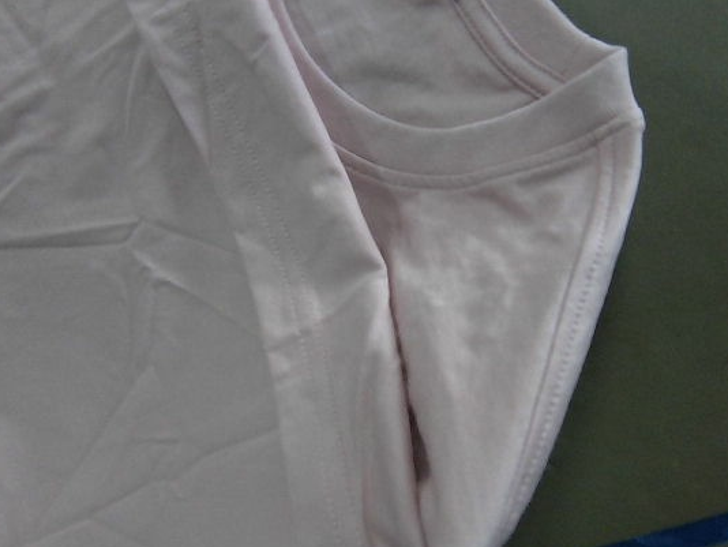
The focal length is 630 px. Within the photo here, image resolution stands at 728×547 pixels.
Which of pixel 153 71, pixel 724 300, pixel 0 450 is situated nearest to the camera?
pixel 724 300

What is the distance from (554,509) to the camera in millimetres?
212

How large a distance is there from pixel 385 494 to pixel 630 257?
11.1cm

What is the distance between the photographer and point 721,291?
201mm

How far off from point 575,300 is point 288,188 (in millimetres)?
103

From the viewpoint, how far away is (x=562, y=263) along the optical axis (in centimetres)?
20.4

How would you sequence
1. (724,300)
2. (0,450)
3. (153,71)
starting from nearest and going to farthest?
(724,300), (153,71), (0,450)

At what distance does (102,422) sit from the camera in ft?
0.793

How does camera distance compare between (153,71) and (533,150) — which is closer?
(533,150)

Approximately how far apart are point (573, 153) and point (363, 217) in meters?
0.073

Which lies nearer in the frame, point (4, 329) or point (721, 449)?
point (721, 449)

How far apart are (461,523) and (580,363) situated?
0.205 ft

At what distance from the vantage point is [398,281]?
8.35 inches

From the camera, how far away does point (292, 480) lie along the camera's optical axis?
0.217m

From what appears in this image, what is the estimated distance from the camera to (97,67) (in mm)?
236

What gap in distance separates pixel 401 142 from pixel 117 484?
166mm

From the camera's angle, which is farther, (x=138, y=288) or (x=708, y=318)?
(x=138, y=288)

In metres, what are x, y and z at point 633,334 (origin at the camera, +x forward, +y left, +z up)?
(0.206, -0.089, -0.020)

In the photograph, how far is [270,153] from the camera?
0.220 meters

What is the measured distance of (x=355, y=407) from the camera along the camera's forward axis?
0.205 metres

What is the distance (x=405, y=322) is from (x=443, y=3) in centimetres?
10.8

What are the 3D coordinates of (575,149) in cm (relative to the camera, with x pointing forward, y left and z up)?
(20.6, -7.0, 4.1)

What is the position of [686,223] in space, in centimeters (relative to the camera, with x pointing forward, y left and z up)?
(20.4, -10.5, 1.7)
